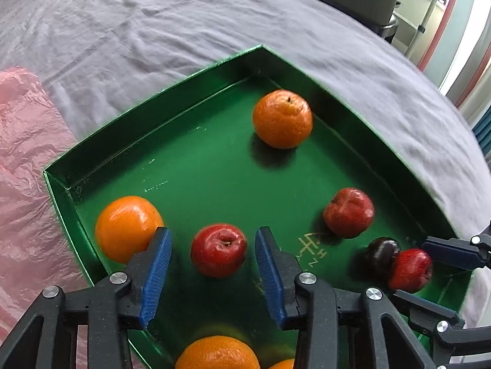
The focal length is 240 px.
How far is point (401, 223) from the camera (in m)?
0.143
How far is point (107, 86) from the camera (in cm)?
21.5
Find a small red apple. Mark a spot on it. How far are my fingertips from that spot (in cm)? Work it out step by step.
Where the fingertips would meet: pixel (210, 233), depth ≈ 13.1 cm
Small red apple: pixel (219, 250), depth ≈ 11.7 cm
Ahead = object depth - fingertip depth = 11.7 - 13.1 = -1.4 cm
Right of the fingertips ≈ 0.5 cm
Down from the fingertips ≈ 0.6 cm
Straight-line distance = sqrt(ahead^2 + right^2 + down^2) = sqrt((-1.4)^2 + 0.5^2 + 0.6^2) = 1.6 cm
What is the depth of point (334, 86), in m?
0.203
